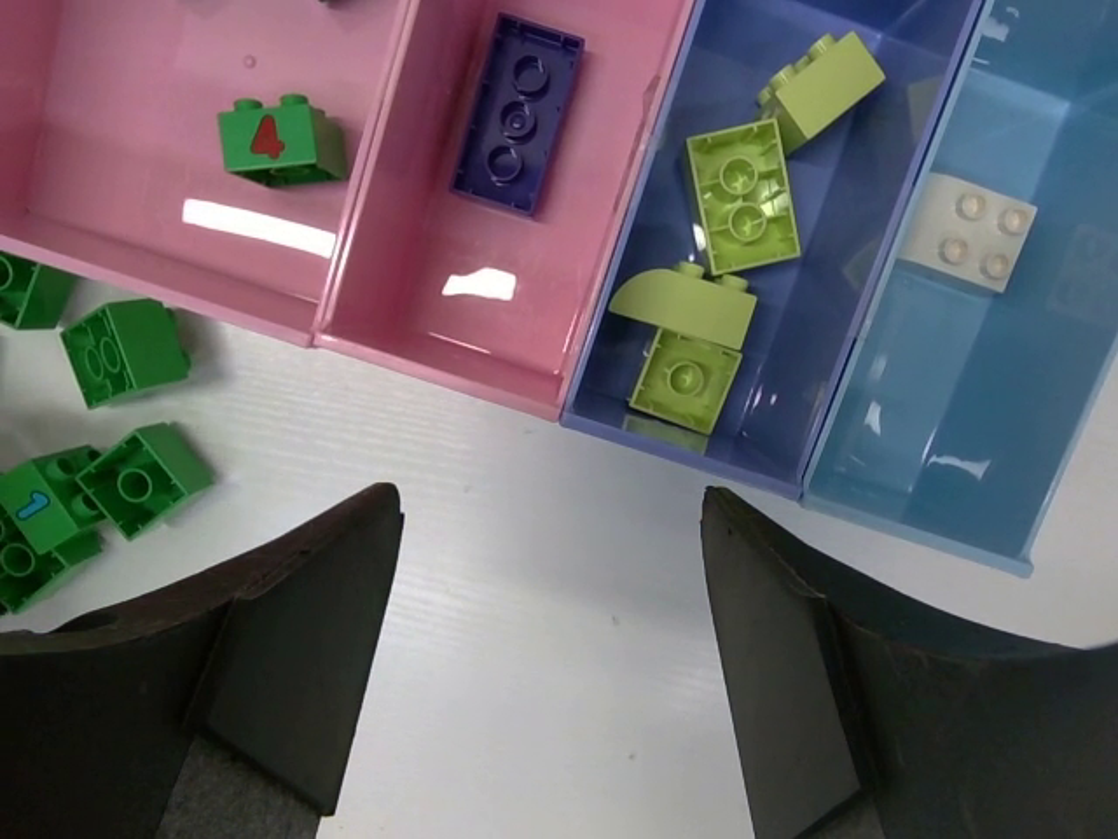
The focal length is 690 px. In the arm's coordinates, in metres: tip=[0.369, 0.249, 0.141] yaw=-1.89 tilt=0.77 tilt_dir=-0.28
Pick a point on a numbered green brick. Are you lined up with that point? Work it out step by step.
Numbered green brick: pixel (289, 144)
Going straight down, the gripper lands at: (572, 430)
Gap right in the image ≈ -0.093 m
Gap up in the image ≈ 0.100 m
Image right, in the arm's axes = (cos(yaw), sin(yaw)) = (cos(-1.89), sin(-1.89)) = (-0.314, -0.949)
Image up, in the arm's axes = (-sin(yaw), cos(yaw)) = (0.949, -0.314)
Move = gap right × image right + gap up × image up = -0.093 × (-0.314, -0.949) + 0.100 × (0.949, -0.314) = (0.124, 0.057) m
Target = tip + move = (0.369, 0.249) + (0.124, 0.057) = (0.493, 0.306) m
Length of the move = √(0.124² + 0.057²) = 0.136 m
Lined up (within 0.02 m)? 0.136 ≥ 0.02, so no
